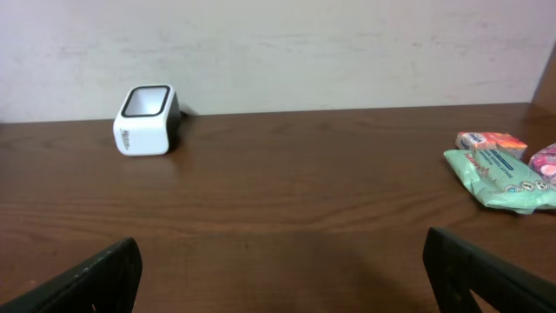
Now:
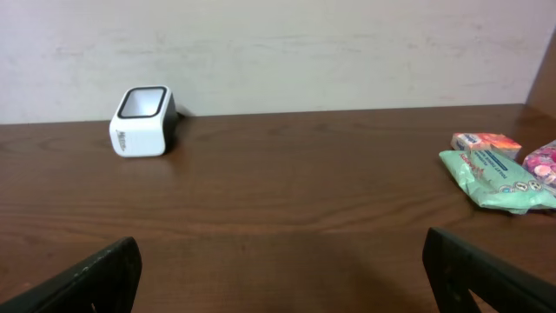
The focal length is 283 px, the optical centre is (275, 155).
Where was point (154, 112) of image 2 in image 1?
[157, 111]
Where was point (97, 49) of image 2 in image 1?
[101, 48]
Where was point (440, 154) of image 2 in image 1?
[445, 153]
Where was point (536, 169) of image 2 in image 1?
[542, 168]
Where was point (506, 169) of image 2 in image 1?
[512, 168]
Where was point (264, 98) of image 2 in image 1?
[267, 97]
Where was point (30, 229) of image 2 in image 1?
[35, 227]
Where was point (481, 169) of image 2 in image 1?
[486, 169]
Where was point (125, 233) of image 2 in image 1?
[129, 232]
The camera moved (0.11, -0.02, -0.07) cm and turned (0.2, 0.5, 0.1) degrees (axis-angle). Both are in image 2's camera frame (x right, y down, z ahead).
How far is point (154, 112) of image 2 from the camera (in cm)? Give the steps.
Match in image 1: (157, 111)
Lens distortion: small
With the camera's turn undone = (157, 111) rotated by (-0.2, -0.5, -0.1) degrees = (154, 112)
Disparity in x = 154 - 154 = 0 px, too small to triangulate
Estimated depth ≈ 46.2 cm
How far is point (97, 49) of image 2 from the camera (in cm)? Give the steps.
Match in image 1: (101, 48)
Lens distortion: small
With the camera's turn undone = (101, 48) rotated by (-0.2, -0.5, -0.1) degrees = (98, 49)
Disparity in x = 98 - 97 = 1 px, too small to triangulate
Estimated depth ≈ 53.1 cm
